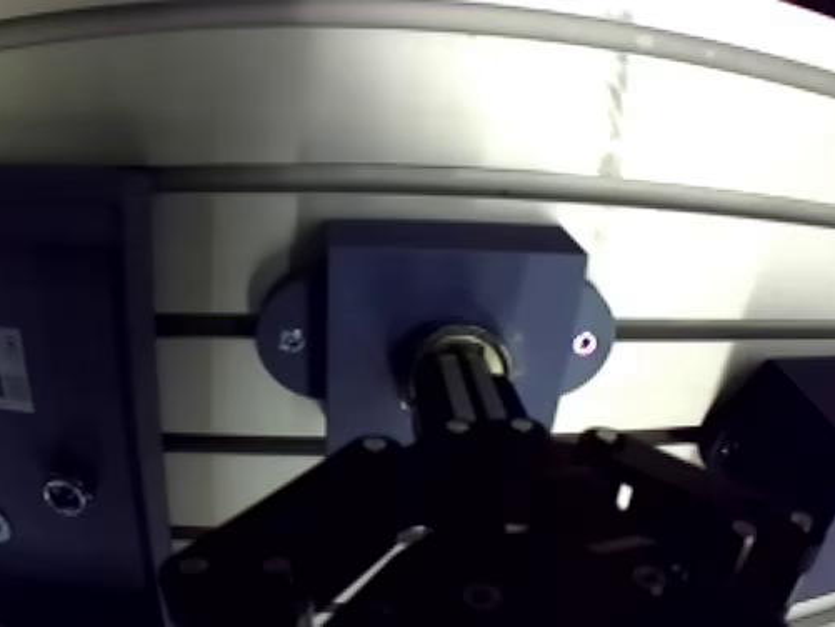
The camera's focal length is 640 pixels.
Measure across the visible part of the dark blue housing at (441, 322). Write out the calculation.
Actual size ~ 11.6 cm
Endpoints: (256, 343), (608, 305)
Apparent size = sqrt((608 - 256)**2 + (343 - 305)**2) = 354 px
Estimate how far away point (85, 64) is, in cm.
16.8
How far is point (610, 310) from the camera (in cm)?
20.1
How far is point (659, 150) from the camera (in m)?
0.18
